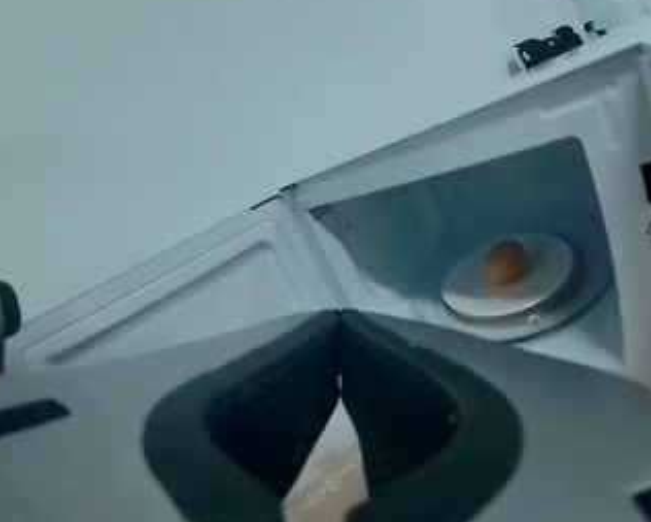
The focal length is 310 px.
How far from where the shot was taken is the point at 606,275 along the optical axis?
24.9cm

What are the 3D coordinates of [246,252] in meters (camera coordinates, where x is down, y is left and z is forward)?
(-0.007, 0.083, 0.328)

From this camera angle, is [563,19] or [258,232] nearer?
[258,232]

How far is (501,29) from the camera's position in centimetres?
150.9

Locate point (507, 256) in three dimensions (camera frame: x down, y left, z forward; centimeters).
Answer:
(0.4, -19.3, 30.8)

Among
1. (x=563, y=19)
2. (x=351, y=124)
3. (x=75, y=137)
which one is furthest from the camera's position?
(x=563, y=19)

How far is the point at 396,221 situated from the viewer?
448 millimetres

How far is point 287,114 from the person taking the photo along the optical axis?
70.8cm

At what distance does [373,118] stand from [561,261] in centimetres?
73.1

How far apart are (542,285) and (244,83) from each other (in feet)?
2.322

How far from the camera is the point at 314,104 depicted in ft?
2.461

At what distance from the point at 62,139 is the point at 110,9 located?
0.316m

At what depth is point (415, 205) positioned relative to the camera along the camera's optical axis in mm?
475

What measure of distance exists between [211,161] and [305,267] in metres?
0.398

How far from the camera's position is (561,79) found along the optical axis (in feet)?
0.363

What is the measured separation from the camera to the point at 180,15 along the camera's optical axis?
1.771ft

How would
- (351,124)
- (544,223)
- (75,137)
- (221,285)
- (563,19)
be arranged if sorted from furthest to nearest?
1. (563,19)
2. (351,124)
3. (75,137)
4. (544,223)
5. (221,285)

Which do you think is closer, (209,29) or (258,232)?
(258,232)

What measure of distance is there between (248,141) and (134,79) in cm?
28.2

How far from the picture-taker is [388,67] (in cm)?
90.5

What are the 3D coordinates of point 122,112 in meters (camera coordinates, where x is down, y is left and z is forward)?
(-0.267, 0.412, 0.509)

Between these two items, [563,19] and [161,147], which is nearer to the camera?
[161,147]

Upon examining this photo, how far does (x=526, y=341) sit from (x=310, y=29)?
91.2 centimetres
